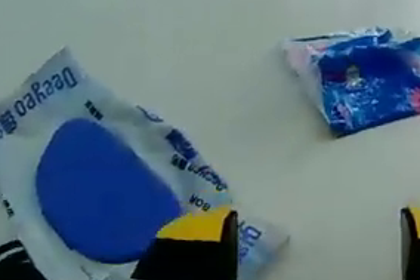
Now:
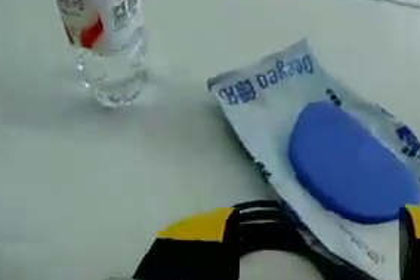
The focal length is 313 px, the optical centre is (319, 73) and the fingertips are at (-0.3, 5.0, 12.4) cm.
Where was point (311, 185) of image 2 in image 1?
[53, 224]
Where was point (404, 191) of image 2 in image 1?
[163, 219]
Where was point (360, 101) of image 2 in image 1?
[123, 109]
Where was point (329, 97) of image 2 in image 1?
[88, 111]
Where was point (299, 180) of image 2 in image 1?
[45, 217]
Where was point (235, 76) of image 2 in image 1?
out of view
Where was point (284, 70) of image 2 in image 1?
[41, 91]
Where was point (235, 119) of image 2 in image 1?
out of view
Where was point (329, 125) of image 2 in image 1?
[82, 146]
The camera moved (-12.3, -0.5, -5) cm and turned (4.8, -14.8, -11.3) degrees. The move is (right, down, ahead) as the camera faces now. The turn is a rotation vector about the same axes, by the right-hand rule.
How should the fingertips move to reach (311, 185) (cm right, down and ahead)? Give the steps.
In image 1: (53, 224)
Lens distortion: too large to triangulate
Depth ≈ 18.7 cm
Right of the camera ≈ -0.5 cm
Down from the camera ≈ 7.0 cm
From the fingertips = (right, down, depth) - fingertips = (-0.5, 7.0, 18.7) - (-0.3, 5.0, 12.4) = (-0.2, 2.0, 6.3) cm
Between the fingers? no
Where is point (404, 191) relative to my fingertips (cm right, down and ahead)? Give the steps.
In image 1: (163, 219)
Lens distortion: too large to triangulate
Depth ≈ 20.5 cm
Right of the camera ≈ 6.0 cm
Down from the camera ≈ 8.4 cm
From the fingertips = (right, down, depth) - fingertips = (6.0, 8.4, 20.5) - (-0.3, 5.0, 12.4) = (6.3, 3.4, 8.1) cm
Between the fingers? no
